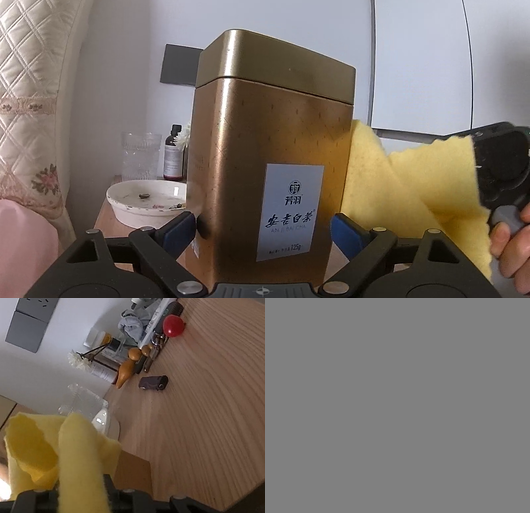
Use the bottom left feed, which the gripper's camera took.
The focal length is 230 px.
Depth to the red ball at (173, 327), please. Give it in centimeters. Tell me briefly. The red ball at (173, 327) sits 32.5 centimeters from the camera.
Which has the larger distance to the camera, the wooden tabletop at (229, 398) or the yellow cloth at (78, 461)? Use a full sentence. Ranking the wooden tabletop at (229, 398) and the yellow cloth at (78, 461) by depth, the farther comes out as the wooden tabletop.
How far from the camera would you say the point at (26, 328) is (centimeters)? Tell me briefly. The point at (26, 328) is at a depth of 51.2 centimeters.
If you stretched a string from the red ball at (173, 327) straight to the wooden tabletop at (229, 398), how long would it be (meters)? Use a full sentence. As the crow flies, the red ball at (173, 327) to the wooden tabletop at (229, 398) is 0.175 meters.
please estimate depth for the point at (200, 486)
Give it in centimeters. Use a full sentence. In this image, the depth of the point at (200, 486) is roughly 17.0 centimeters.
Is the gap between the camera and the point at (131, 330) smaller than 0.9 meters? Yep
